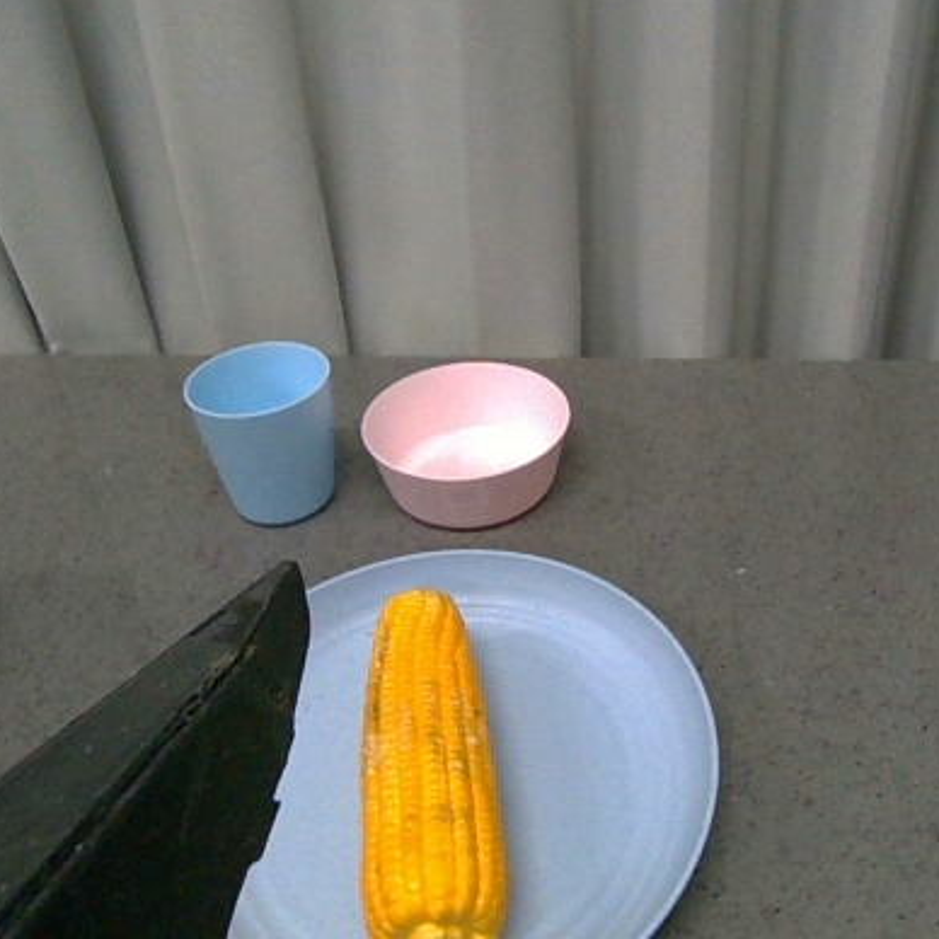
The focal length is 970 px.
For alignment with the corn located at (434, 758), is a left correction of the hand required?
Yep
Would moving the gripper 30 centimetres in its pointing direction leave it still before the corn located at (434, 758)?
Nope
